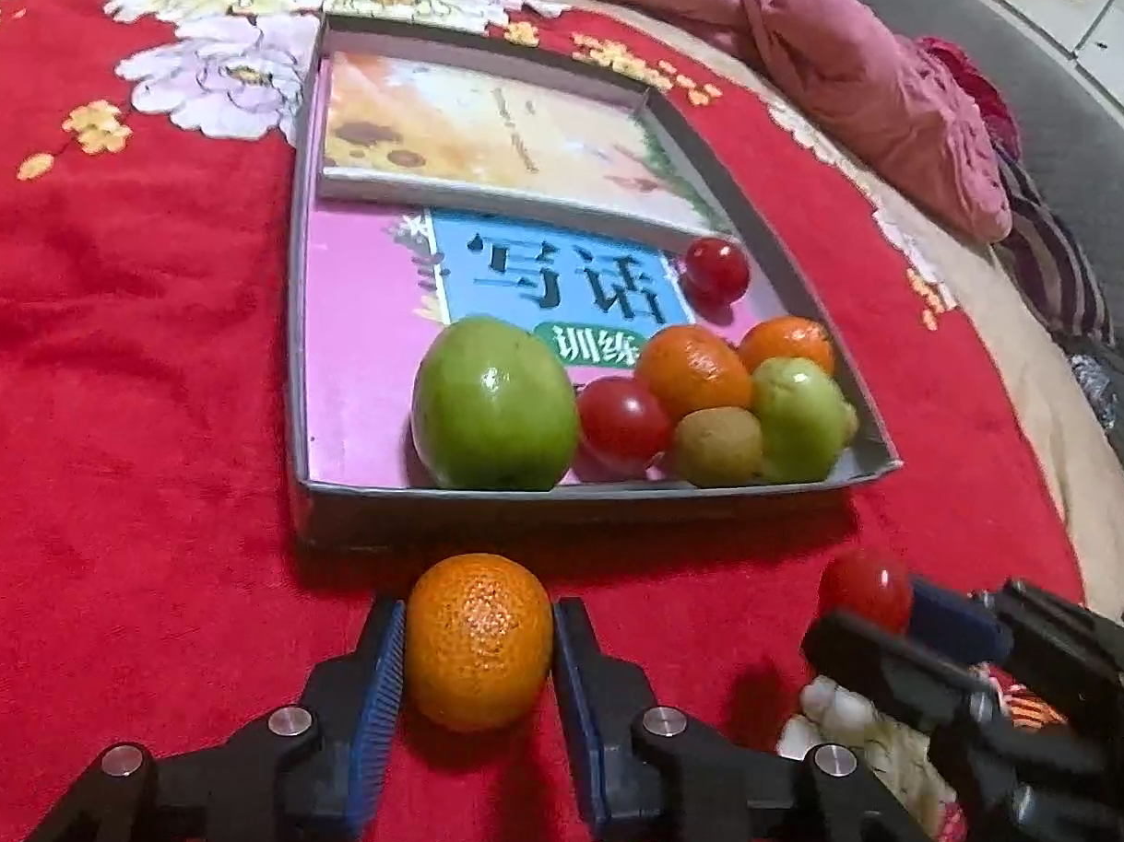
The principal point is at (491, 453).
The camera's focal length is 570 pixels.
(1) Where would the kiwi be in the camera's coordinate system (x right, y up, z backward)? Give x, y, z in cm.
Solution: (6.7, 0.7, -15.3)
